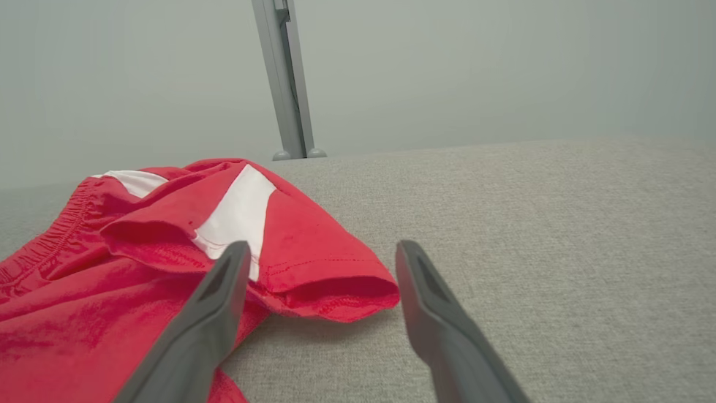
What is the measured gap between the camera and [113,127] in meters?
0.68

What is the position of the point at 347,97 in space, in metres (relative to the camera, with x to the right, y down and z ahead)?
(-0.022, -0.186, 0.661)

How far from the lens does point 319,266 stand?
181 mm

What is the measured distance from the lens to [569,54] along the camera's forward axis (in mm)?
618

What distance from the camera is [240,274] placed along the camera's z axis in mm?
91

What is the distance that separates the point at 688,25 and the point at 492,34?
288 millimetres

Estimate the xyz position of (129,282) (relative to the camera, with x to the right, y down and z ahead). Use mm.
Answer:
(-123, 44, 178)

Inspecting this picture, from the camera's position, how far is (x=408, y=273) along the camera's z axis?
9.2cm

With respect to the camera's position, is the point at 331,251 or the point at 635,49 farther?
the point at 635,49

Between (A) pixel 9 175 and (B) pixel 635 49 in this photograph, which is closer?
(B) pixel 635 49

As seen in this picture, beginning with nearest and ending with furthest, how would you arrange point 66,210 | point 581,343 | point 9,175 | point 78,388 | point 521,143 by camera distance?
point 78,388 < point 581,343 < point 66,210 < point 521,143 < point 9,175

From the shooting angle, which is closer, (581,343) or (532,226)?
(581,343)

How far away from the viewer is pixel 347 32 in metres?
0.61

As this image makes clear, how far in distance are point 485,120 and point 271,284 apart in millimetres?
598

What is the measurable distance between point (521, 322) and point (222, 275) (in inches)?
6.05

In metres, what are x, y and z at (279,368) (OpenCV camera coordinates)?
(-0.037, 0.079, 0.164)

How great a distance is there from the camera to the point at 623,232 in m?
0.24

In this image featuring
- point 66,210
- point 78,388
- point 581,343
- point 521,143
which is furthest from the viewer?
point 521,143

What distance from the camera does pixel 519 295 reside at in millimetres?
198

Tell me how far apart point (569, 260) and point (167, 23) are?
67.3 cm

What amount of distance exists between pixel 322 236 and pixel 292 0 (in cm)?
51.6

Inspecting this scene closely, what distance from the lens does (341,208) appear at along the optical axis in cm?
28.4

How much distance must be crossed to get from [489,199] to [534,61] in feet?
1.48
